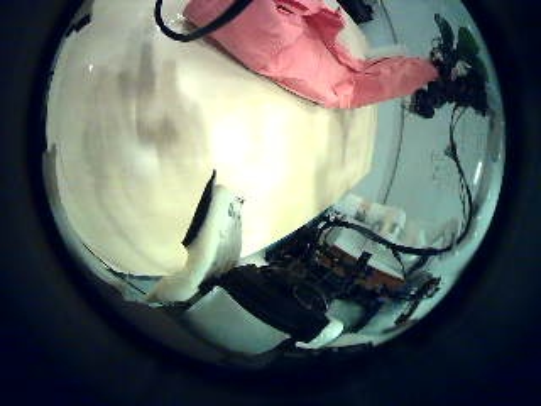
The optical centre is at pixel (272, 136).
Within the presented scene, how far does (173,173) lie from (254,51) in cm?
17.8

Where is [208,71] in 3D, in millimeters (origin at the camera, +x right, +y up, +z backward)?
(-77, 79, -134)

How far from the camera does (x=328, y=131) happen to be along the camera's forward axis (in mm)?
300

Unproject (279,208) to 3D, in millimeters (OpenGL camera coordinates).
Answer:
(15, -148, -241)

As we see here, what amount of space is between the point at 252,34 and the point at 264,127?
0.126m

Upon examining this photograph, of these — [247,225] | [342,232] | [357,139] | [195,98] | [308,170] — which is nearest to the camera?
[195,98]

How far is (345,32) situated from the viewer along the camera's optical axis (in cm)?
32.2

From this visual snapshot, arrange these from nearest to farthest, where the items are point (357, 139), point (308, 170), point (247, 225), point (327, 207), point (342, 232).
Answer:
point (247, 225)
point (308, 170)
point (327, 207)
point (357, 139)
point (342, 232)

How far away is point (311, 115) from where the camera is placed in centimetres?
25.4

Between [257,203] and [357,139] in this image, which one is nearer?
[257,203]

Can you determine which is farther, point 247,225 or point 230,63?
point 247,225

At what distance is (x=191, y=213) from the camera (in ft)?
0.467

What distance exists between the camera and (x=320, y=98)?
0.230 m

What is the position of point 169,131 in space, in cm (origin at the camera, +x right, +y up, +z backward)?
(-11.6, 0.7, -11.9)

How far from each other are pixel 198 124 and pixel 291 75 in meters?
0.146

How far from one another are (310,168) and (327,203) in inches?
7.82

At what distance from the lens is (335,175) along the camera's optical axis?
36.4cm

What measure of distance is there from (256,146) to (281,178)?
0.085 m

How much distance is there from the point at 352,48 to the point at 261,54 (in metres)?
0.429

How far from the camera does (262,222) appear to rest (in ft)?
0.723

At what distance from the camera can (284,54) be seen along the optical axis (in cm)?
16.8

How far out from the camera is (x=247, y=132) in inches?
7.01

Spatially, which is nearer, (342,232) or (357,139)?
(357,139)
